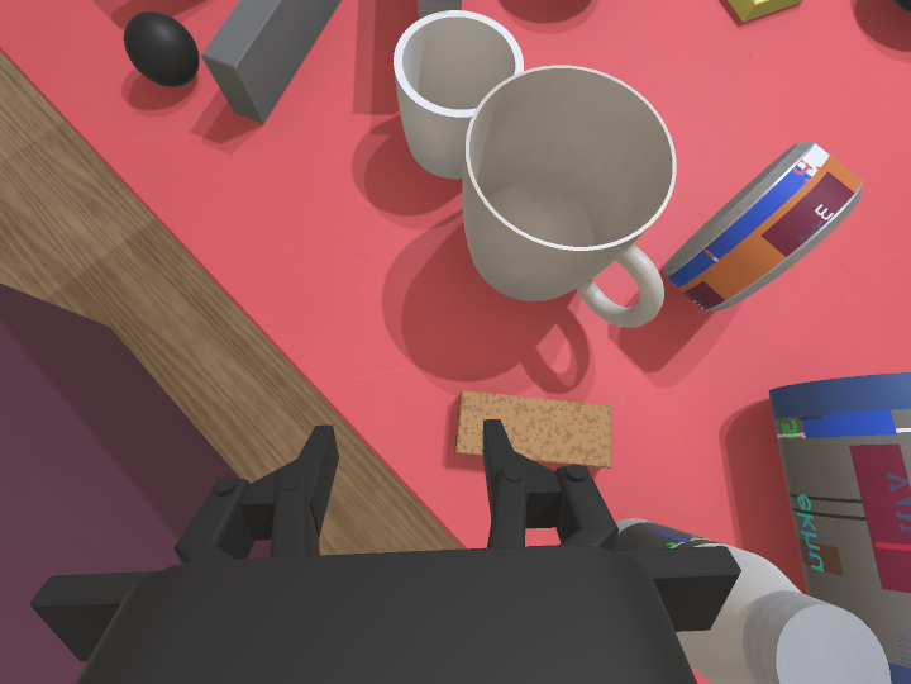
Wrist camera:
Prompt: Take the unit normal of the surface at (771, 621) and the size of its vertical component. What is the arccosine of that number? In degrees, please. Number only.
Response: 90

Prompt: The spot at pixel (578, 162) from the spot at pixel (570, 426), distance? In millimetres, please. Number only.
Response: 143

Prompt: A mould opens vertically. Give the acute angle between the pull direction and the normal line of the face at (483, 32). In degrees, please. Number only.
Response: 89

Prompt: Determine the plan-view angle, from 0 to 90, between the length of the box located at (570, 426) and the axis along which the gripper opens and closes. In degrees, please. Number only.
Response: 8

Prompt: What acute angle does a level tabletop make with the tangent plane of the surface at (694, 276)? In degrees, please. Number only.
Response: 88

